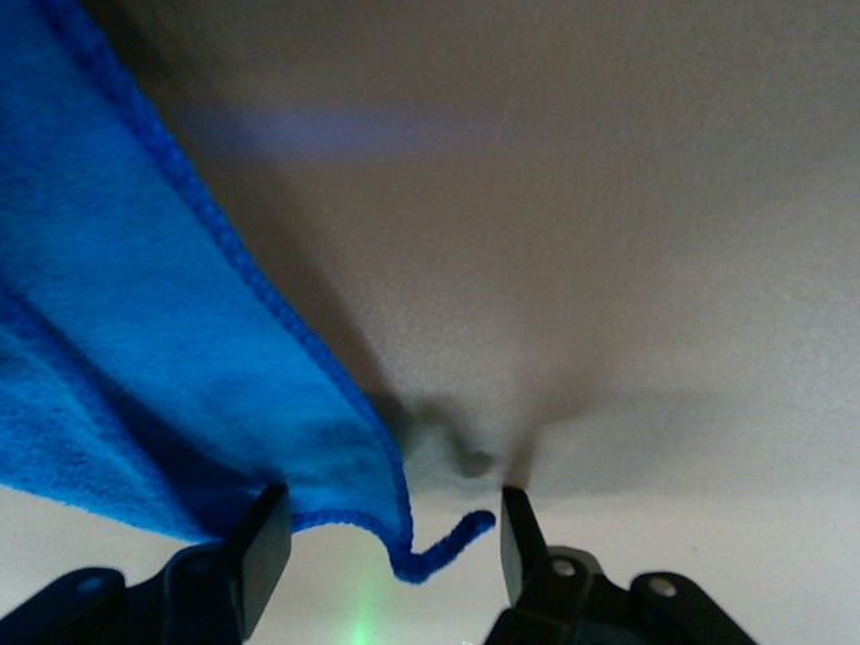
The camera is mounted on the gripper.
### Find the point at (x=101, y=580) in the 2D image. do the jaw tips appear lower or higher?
In the 2D image, the jaw tips appear higher than the point at (x=101, y=580).

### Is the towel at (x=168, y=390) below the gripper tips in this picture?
No.

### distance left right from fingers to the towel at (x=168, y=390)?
It comes to 4.8 cm left.

